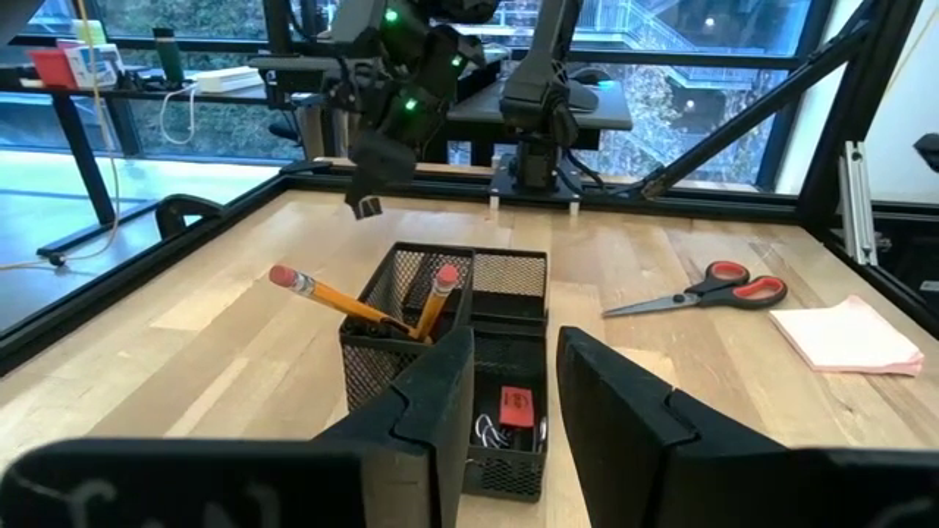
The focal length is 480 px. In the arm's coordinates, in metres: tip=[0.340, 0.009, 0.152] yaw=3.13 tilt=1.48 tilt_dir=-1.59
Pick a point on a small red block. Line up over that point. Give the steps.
Small red block: pixel (512, 404)
Going straight down, the gripper lands: below the image
Gap right in the image ≈ 0.021 m
Gap up in the image ≈ 0.156 m
Image right, in the arm's axes = (cos(yaw), sin(yaw)) = (cos(3.13), sin(3.13)) = (-1.000, 0.012)
Image up, in the arm's axes = (-sin(yaw), cos(yaw)) = (-0.012, -1.000)
Move = gap right · image right + gap up · image up = 0.021 · (-1.000, 0.012) + 0.156 · (-0.012, -1.000) = (-0.023, -0.156) m
Goal = tip + move = (0.340, 0.009) + (-0.023, -0.156) = (0.317, -0.147) m
Distance to move = √((-0.023)² + (-0.156)²) = 0.158 m
Already lined up (within 0.02 m)? 0.158 ≥ 0.02, so no
